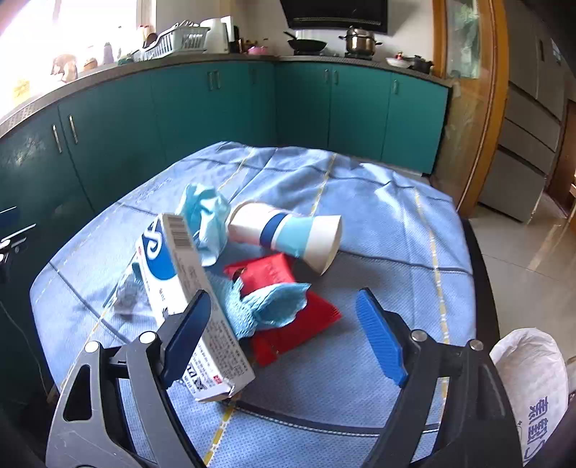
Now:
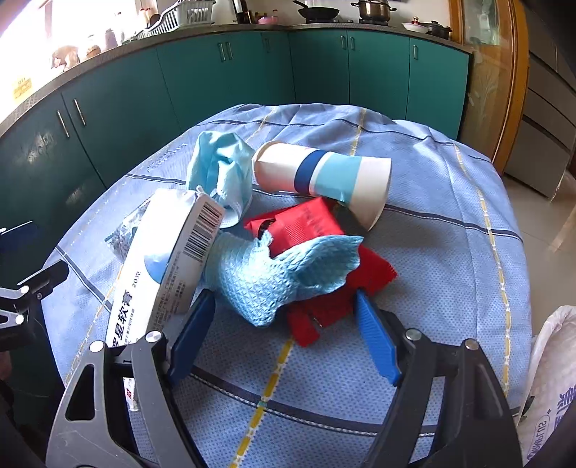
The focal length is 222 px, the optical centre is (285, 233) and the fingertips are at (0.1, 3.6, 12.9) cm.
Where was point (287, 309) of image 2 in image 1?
[251, 338]
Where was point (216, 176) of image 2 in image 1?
[199, 222]
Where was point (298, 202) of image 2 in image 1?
[264, 254]
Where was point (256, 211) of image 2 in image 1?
[232, 257]
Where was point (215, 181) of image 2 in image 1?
[198, 226]
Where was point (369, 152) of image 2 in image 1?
[332, 199]
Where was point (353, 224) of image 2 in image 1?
[308, 270]
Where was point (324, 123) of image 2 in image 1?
[296, 169]
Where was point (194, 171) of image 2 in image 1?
[181, 215]
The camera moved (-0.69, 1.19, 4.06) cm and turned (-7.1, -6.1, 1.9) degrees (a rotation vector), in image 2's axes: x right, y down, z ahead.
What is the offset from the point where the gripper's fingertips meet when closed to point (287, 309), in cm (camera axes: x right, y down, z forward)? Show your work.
Same point in image 1: (251, 338)
Lens distortion: small
Corrected for the turn = (251, 338) rotated by (7.1, 6.1, -1.9) degrees = (279, 306)
Disparity in x = 279 - 287 = -8 px, too small to triangulate
Depth ≈ 11.3 cm
Right of the camera = (x - centre x) · depth / focal length = (287 - 285) · 11.3 / 222 = 0.1 cm
Down from the camera = (y - centre y) · depth / focal length = (309 - 233) · 11.3 / 222 = 3.9 cm
Offset = (right, down, depth) - fingertips = (0.1, 3.9, 11.3) - (0.1, 3.6, 12.9) = (0.0, 0.3, -1.6) cm
Between the fingers? yes
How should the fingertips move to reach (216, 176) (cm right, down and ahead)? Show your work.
Same point in image 1: (199, 222)
Lens distortion: too large to triangulate
Depth ≈ 15.8 cm
Right of the camera ≈ -5.2 cm
Down from the camera ≈ -4.3 cm
Offset = (right, down, depth) - fingertips = (-5.2, -4.3, 15.8) - (0.1, 3.6, 12.9) = (-5.3, -7.9, 2.9) cm
Between the fingers? no
